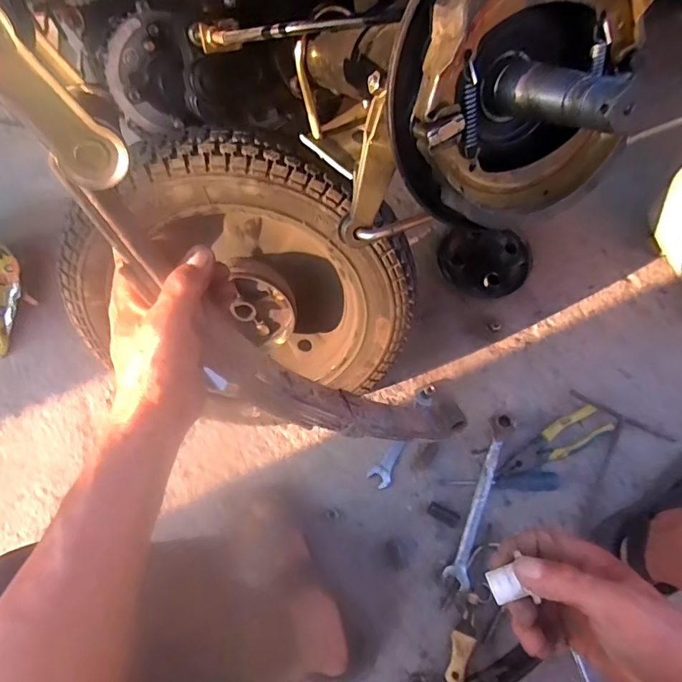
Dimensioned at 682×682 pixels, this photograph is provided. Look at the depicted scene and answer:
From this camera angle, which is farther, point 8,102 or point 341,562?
point 341,562

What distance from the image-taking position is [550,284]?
34.51 inches

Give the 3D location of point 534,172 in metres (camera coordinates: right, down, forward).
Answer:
(0.103, -0.090, 0.260)

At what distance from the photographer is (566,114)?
20.9 cm

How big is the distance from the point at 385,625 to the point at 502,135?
2.267 feet

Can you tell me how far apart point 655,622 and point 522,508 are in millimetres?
494

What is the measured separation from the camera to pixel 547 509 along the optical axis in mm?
763

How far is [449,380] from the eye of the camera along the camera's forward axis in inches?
32.78

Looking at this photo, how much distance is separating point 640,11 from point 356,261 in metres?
0.373

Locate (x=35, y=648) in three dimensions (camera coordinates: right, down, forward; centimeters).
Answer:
(-16.7, 16.8, 26.8)

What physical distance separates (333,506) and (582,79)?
26.60 inches

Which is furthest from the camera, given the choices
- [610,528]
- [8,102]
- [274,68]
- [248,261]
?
[610,528]

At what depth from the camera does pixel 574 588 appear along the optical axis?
12.07 inches

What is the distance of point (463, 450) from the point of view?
0.795 metres

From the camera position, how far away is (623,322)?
2.779 ft

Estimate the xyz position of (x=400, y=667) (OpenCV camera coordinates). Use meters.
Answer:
(0.085, 0.462, 0.692)

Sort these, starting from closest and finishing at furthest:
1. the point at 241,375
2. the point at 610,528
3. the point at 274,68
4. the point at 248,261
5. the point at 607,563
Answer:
1. the point at 607,563
2. the point at 241,375
3. the point at 274,68
4. the point at 248,261
5. the point at 610,528

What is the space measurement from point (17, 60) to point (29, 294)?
2.629 ft

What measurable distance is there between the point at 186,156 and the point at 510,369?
0.609m

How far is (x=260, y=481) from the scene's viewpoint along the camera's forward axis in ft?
2.528

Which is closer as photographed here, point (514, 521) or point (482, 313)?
point (514, 521)

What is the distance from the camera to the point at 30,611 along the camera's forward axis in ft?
0.898

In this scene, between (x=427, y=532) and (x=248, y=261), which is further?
(x=427, y=532)
